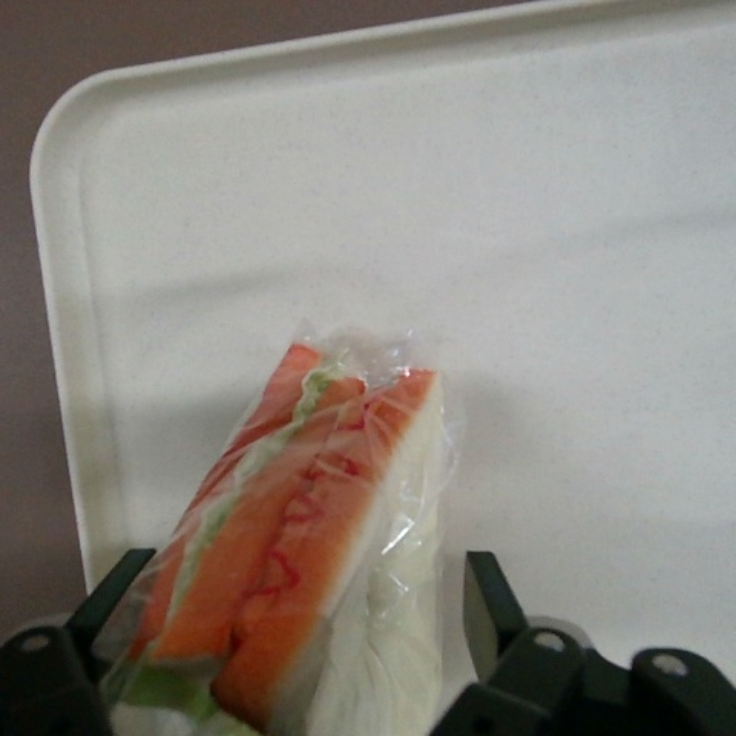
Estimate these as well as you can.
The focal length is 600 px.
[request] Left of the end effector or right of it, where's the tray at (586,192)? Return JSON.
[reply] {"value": "right"}
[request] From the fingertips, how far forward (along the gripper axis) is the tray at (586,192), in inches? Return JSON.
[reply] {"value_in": 1.6}
